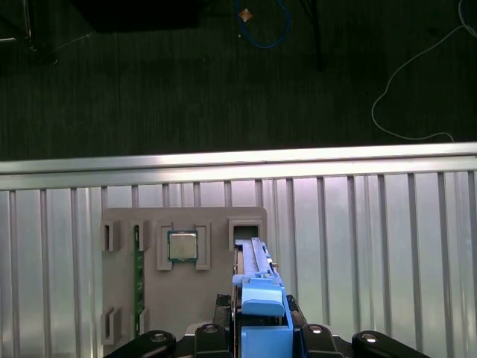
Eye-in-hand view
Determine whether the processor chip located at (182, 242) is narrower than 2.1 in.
Yes
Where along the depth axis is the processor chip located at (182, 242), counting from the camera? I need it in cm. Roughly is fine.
35 cm
